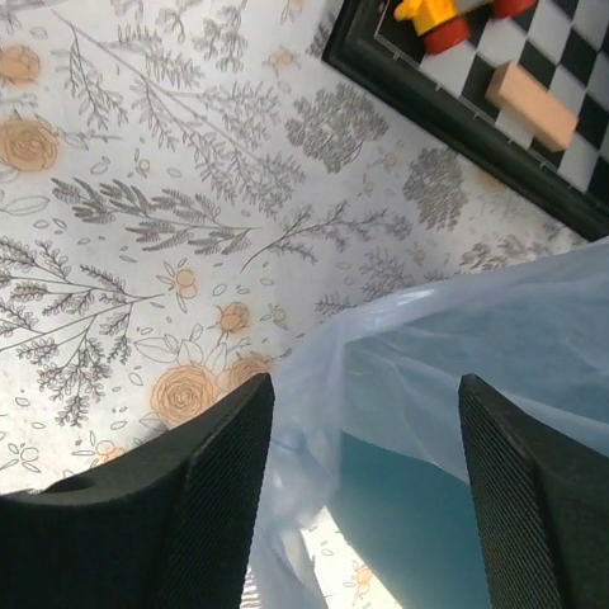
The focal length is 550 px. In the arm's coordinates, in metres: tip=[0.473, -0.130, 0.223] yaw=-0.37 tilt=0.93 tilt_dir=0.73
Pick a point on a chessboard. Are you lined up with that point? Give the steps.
Chessboard: at (595, 183)
Spot straight below the gripper: (190, 317)
Offset right in the image ≈ 0.313 m
Offset up in the image ≈ 0.098 m
Image right, in the arm's axes = (cos(yaw), sin(yaw)) = (cos(-0.37), sin(-0.37)) = (0.932, -0.362)
Image up, in the arm's axes = (-sin(yaw), cos(yaw)) = (0.362, 0.932)
Move = offset right · image right + offset up · image up = 0.313 · (0.932, -0.362) + 0.098 · (0.362, 0.932) = (0.327, -0.022) m
New position = tip + move = (0.473, -0.130) + (0.327, -0.022) = (0.800, -0.152) m
Distance to move = √(0.327² + (-0.022)²) = 0.328 m
Lined up (within 0.02 m)? 0.328 ≥ 0.02, so no
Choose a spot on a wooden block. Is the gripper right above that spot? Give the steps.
Wooden block: at (517, 91)
Spot straight below the gripper: (190, 317)
Offset right in the image ≈ 0.208 m
Offset up in the image ≈ 0.150 m
Image right, in the arm's axes = (cos(yaw), sin(yaw)) = (cos(-0.37), sin(-0.37)) = (0.932, -0.362)
Image up, in the arm's axes = (-sin(yaw), cos(yaw)) = (0.362, 0.932)
Move = offset right · image right + offset up · image up = 0.208 · (0.932, -0.362) + 0.150 · (0.362, 0.932) = (0.248, 0.065) m
New position = tip + move = (0.473, -0.130) + (0.248, 0.065) = (0.721, -0.065) m
Distance to move = √(0.248² + 0.065²) = 0.256 m
Lined up (within 0.02 m)? 0.256 ≥ 0.02, so no
